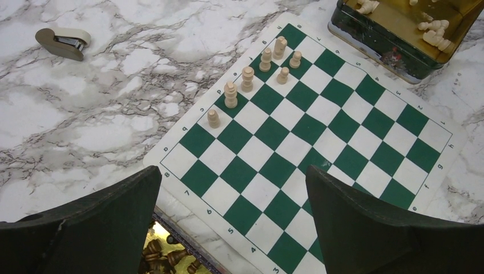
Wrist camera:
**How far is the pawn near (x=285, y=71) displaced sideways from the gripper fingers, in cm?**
right by 6.6

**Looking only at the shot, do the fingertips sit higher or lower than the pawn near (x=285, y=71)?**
lower

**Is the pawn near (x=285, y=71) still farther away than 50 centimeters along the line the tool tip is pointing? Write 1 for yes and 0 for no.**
0

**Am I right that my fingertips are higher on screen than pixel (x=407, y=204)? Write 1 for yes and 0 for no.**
1

